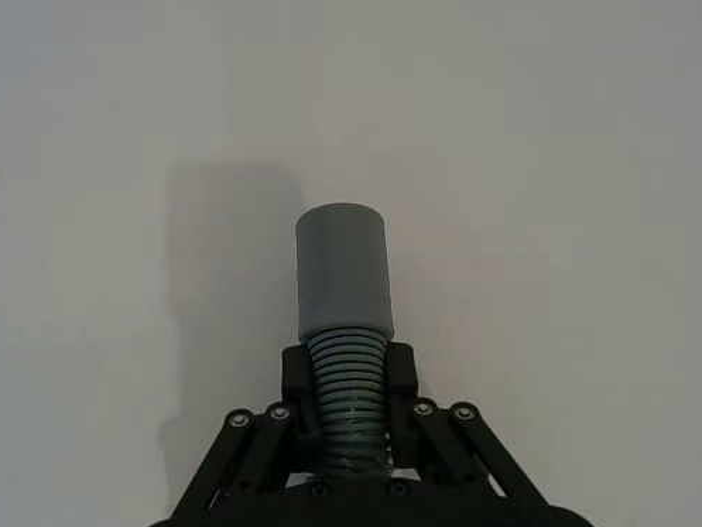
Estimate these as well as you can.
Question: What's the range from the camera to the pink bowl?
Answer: Pink bowl not found.

Question: How far do you reckon point column 154, row 14 is from the socket pipe at column 345, row 274?
Answer: Around 14.6 centimeters.

